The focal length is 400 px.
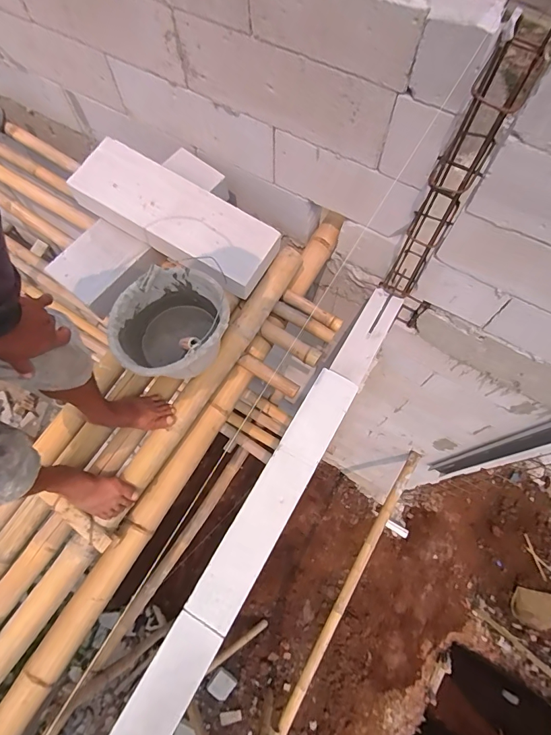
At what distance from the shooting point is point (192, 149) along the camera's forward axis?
4.444 feet

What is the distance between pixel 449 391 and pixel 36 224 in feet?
5.644

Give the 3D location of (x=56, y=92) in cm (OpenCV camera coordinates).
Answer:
(-83.0, -104.2, 150.8)

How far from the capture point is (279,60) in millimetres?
941

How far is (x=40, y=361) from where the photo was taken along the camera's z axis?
61.2 centimetres

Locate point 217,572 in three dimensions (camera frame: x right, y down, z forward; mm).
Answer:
(-118, 416, 805)

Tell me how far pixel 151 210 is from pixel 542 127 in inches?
36.80

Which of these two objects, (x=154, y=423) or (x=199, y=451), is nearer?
(x=154, y=423)

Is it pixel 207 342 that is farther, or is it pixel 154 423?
pixel 154 423

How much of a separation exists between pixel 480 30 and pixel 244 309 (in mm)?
751

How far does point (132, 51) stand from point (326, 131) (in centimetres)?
65.2

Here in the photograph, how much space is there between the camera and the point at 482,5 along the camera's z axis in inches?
26.93

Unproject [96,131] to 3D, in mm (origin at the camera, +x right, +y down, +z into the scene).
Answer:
(-707, -931, 1571)

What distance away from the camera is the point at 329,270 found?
1.491 m

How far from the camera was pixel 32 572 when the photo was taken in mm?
934

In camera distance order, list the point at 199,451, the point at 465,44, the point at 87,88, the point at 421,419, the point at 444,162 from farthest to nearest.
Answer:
1. the point at 421,419
2. the point at 87,88
3. the point at 199,451
4. the point at 444,162
5. the point at 465,44

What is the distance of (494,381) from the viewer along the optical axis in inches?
58.03

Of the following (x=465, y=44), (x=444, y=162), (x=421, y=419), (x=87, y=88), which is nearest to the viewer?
(x=465, y=44)

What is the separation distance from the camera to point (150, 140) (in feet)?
4.703

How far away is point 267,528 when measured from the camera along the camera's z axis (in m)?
0.847

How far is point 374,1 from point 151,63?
0.712 meters

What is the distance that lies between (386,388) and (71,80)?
1852 mm

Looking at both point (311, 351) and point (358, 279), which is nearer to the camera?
point (311, 351)
